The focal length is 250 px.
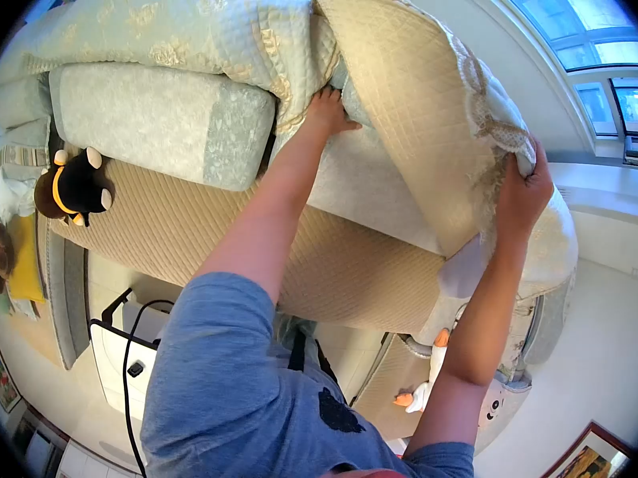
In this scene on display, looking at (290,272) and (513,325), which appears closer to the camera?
(290,272)

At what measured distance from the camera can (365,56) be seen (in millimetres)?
328

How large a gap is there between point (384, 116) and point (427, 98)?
0.307 ft

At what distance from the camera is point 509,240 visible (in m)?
0.215

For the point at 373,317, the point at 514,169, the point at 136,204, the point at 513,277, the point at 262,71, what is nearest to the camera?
the point at 514,169

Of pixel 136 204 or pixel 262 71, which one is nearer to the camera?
pixel 262 71

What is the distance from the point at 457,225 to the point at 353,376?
1.608 m

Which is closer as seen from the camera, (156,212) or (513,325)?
(156,212)

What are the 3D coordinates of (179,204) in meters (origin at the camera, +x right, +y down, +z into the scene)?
(-0.487, -0.119, 0.748)

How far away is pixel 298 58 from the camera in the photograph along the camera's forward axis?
0.408 metres

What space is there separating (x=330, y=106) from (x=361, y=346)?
5.144 ft

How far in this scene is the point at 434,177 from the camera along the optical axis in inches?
15.04

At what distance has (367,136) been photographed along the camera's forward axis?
556 mm

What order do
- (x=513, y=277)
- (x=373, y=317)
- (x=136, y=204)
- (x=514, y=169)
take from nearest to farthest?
(x=514, y=169), (x=513, y=277), (x=136, y=204), (x=373, y=317)

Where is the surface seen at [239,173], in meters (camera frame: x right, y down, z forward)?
(-0.220, -0.181, 0.633)

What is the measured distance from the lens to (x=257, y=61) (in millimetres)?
404

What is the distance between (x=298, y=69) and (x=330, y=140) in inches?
7.80

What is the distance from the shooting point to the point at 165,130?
504 millimetres

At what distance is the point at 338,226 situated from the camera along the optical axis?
0.893m

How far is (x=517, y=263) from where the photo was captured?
0.708 feet

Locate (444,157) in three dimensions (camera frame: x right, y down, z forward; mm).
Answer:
(193, -126, 325)

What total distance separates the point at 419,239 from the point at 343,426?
74.7 centimetres

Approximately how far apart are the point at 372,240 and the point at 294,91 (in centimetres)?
62.5
